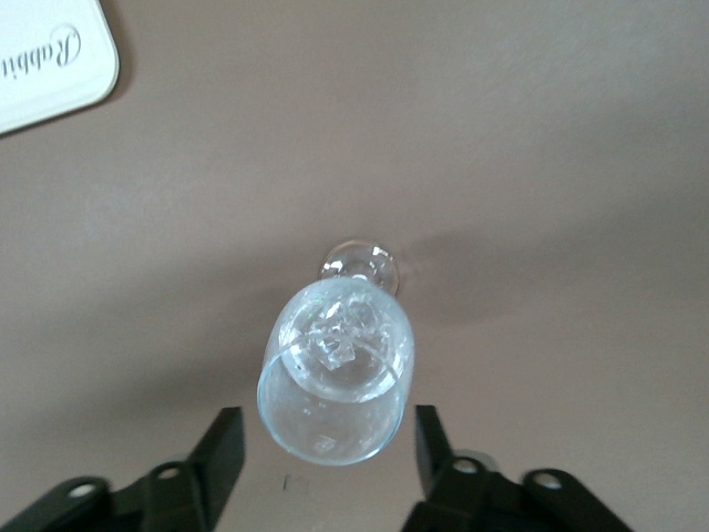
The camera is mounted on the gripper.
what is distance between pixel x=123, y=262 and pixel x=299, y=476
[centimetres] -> about 27.2 centimetres
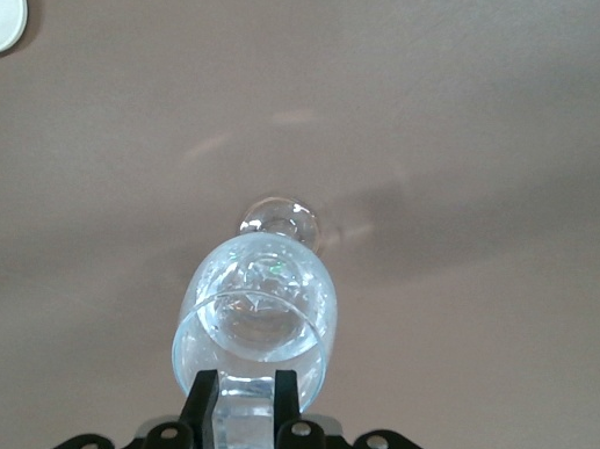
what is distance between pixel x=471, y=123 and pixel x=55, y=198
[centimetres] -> about 34.7 centimetres
